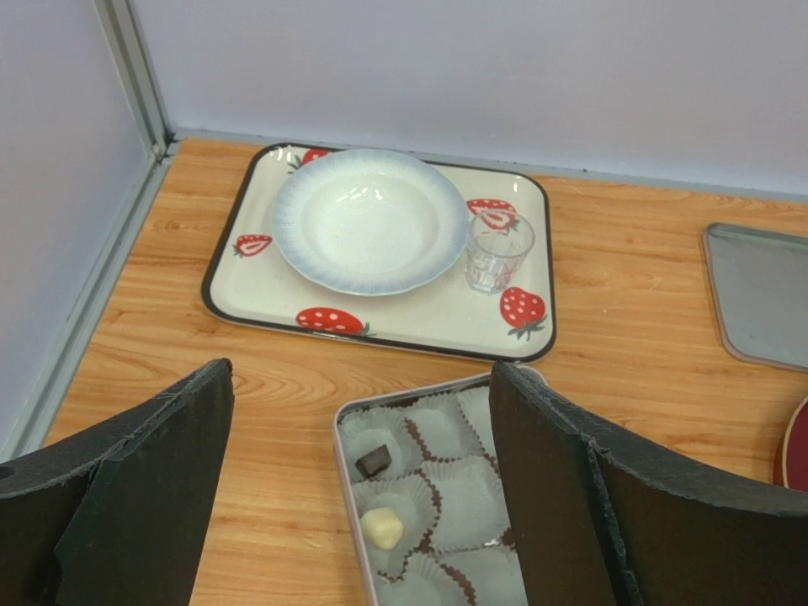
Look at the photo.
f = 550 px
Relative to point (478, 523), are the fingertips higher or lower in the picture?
higher
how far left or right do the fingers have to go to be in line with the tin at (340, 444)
2 cm left
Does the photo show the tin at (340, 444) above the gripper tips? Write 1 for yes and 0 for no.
0
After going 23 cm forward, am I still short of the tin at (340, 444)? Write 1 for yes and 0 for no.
0
